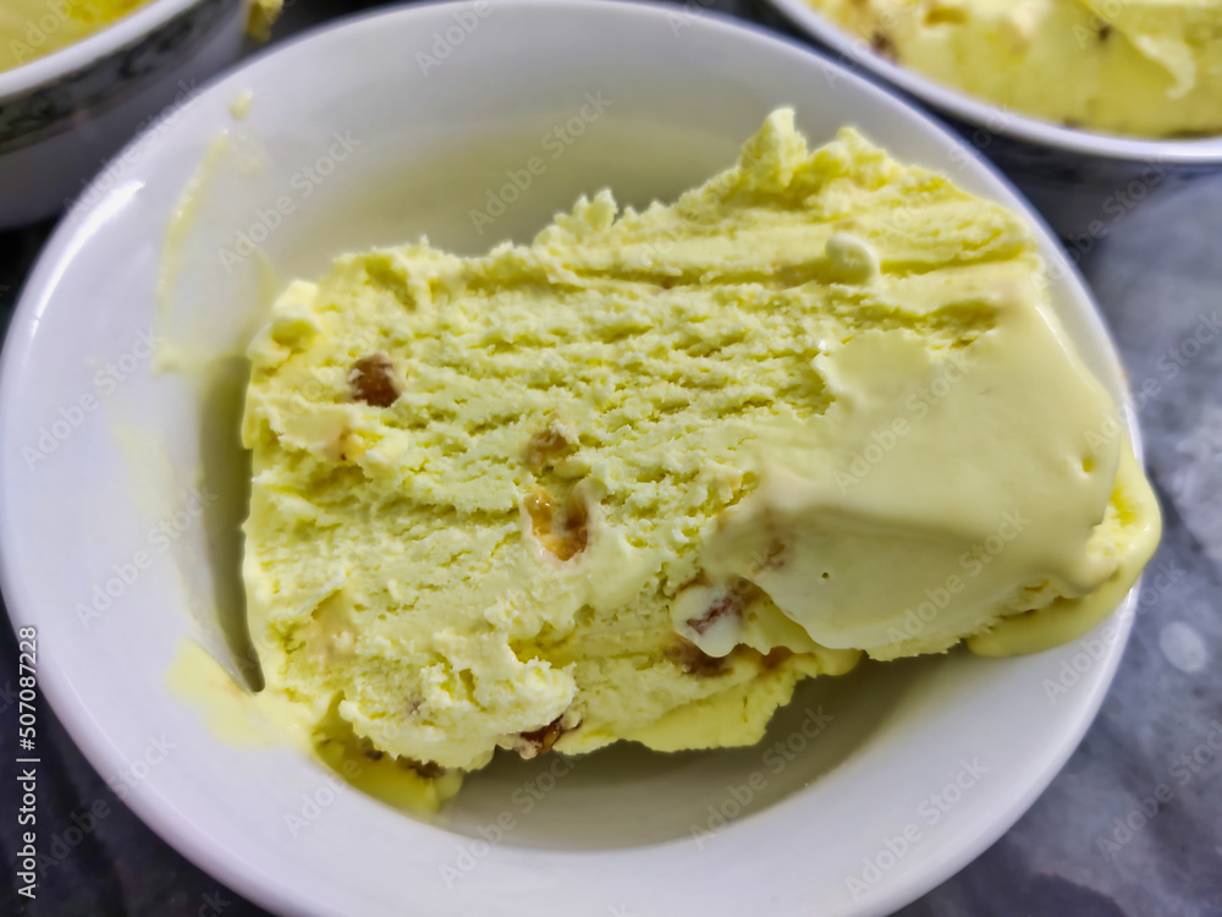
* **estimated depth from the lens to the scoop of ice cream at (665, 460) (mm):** 113
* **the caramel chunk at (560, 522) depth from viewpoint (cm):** 11.4
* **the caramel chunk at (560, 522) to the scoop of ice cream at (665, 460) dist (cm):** 1.1
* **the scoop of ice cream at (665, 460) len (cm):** 8.0
